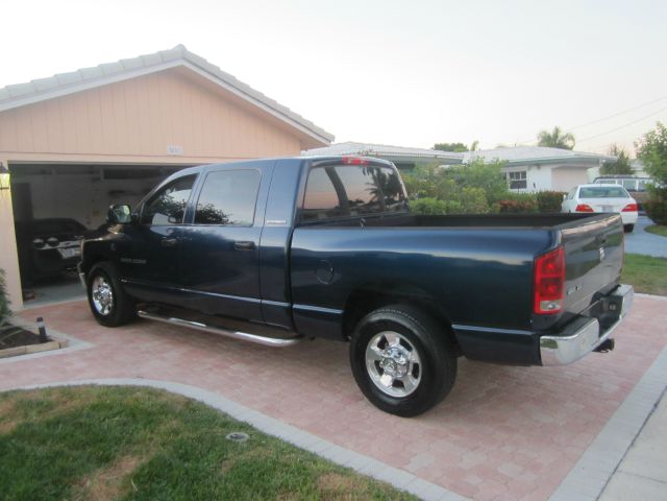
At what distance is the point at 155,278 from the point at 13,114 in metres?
3.93

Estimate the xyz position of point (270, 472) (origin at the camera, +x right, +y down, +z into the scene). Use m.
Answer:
(-0.39, 1.37, 3.28)

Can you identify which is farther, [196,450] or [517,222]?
[517,222]

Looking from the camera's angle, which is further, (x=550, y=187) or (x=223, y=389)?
(x=550, y=187)

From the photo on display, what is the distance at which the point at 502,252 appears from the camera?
3.45 metres

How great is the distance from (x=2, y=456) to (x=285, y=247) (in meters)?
2.51

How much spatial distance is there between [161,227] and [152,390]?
6.55 feet

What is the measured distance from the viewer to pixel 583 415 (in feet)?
13.7

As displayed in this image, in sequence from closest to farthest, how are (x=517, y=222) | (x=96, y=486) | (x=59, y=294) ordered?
(x=96, y=486) → (x=517, y=222) → (x=59, y=294)

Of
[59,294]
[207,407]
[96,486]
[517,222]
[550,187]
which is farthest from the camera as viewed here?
[550,187]

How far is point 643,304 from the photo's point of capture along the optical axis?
296 inches

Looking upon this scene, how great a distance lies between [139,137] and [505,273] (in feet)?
24.9

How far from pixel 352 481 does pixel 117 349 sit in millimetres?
3848

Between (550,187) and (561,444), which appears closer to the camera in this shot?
(561,444)

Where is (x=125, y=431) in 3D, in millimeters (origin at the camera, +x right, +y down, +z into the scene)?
(-1496, 1301, 3820)

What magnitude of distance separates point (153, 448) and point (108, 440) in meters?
0.36

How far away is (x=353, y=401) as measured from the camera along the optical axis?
14.8ft

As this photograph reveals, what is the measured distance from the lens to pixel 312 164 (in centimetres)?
488

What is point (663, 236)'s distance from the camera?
1605 centimetres

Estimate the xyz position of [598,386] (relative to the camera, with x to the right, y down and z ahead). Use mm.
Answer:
(2355, 1208, 4715)

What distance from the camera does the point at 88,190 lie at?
1511 cm

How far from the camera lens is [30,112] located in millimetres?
7914

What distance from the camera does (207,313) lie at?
5.56 metres
